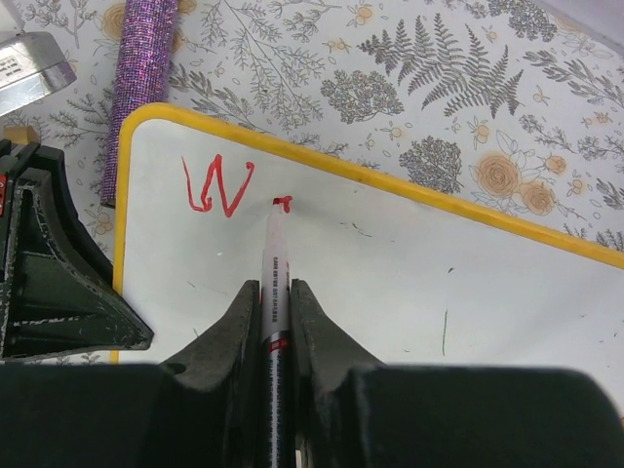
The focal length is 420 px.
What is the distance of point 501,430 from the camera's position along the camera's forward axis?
32 millimetres

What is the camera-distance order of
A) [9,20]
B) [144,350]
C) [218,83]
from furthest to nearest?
1. [218,83]
2. [144,350]
3. [9,20]

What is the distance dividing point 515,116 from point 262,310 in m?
0.371

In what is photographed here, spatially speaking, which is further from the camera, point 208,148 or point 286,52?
point 286,52

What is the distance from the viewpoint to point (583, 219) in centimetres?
39.2

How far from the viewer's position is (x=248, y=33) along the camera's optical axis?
1.243ft

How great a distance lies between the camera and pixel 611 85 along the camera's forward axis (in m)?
0.425

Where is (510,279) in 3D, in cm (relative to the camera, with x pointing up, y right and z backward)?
(-2.1, 8.9, -19.8)

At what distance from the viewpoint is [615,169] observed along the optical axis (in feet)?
1.336

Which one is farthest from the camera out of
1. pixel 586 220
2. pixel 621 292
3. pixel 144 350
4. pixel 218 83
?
pixel 586 220

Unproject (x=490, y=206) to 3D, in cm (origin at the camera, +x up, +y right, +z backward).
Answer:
(2.4, 15.5, -38.1)

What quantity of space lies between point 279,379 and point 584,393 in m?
0.072

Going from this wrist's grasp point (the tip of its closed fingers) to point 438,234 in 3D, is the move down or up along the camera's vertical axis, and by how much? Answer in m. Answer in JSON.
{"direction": "up", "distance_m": 0.020}

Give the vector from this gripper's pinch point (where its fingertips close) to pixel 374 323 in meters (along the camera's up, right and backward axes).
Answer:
(-0.026, 0.045, -0.073)

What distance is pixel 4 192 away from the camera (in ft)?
0.580

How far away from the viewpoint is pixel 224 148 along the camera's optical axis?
0.182 m

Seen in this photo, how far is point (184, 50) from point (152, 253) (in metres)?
0.231

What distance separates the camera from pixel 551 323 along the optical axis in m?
0.208

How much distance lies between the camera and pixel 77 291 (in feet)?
0.702

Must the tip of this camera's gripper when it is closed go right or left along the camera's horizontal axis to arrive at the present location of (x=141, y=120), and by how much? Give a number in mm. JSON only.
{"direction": "left", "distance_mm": 61}

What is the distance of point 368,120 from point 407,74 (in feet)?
0.199

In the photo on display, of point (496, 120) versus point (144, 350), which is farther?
point (496, 120)

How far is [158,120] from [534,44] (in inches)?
15.50

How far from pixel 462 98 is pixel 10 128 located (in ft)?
1.254

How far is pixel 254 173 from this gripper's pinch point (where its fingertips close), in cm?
6.1

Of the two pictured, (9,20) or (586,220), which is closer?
(9,20)

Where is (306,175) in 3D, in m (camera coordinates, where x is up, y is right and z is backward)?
(0.025, -0.003, -0.183)
